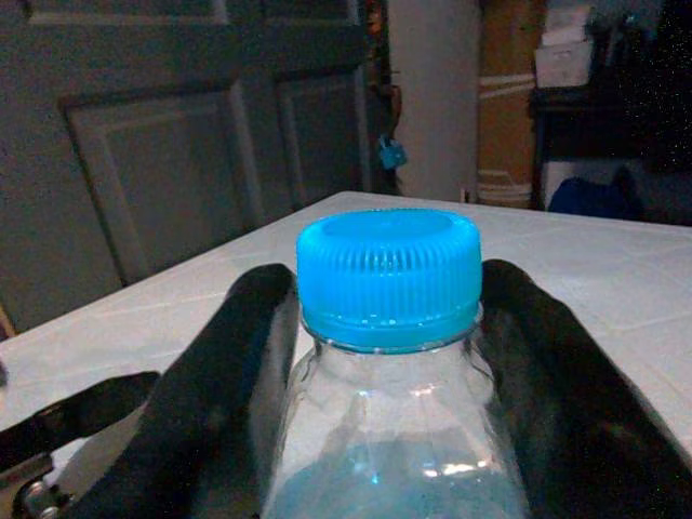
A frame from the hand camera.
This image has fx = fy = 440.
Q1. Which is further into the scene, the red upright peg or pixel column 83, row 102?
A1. This photo doesn't show any red upright peg.

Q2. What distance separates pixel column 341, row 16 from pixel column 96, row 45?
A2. 20.4 inches

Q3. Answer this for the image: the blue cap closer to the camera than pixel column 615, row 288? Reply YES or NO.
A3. YES

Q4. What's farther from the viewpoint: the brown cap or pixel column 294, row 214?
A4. I'd need a view that shows the brown cap, and this one doesn't.

